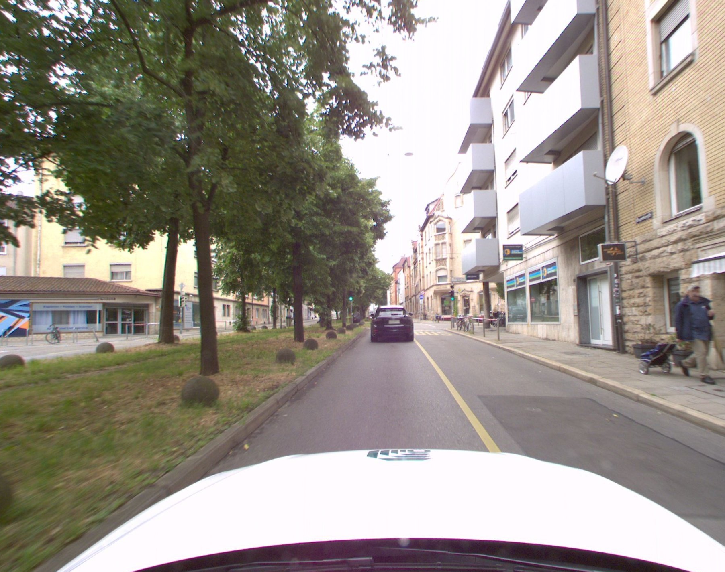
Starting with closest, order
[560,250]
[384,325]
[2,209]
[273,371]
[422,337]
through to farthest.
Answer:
1. [273,371]
2. [2,209]
3. [560,250]
4. [384,325]
5. [422,337]

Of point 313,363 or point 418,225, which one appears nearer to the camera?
point 313,363

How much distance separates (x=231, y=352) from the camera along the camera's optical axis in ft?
37.4

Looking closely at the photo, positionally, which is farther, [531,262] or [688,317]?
[531,262]

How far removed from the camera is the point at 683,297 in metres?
6.83

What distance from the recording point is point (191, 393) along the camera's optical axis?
213 inches

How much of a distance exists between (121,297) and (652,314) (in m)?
32.3

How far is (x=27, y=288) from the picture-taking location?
28002 millimetres

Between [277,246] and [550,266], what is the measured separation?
37.6 feet

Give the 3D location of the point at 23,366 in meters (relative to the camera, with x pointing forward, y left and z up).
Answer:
(10.03, 8.10, -1.94)

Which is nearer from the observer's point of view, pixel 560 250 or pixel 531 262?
pixel 560 250

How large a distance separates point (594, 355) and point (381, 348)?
726 centimetres

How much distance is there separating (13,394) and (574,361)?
1130 centimetres

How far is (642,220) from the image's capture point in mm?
9761

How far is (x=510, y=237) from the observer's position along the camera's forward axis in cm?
2053

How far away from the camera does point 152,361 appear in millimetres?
10420

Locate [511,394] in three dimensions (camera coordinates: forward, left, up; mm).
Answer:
(6487, -2596, -1862)

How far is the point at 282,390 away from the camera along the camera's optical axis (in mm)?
6649

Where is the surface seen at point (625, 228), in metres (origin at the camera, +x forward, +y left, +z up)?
(10.42, -7.42, 1.59)

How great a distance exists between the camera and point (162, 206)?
269 inches

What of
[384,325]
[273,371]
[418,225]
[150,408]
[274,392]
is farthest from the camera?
[418,225]

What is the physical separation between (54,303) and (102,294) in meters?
2.76

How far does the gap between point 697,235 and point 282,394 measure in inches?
352
